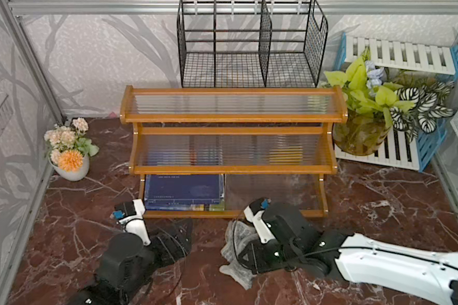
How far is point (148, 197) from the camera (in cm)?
99.2
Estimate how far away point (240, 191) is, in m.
1.049
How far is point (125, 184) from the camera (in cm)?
107.3
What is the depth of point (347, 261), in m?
0.587
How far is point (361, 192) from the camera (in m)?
1.058
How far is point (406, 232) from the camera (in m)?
0.979
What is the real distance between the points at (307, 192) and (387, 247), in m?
0.486
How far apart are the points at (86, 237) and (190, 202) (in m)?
0.275
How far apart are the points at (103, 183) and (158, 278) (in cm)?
33.0
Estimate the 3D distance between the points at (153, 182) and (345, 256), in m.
0.572
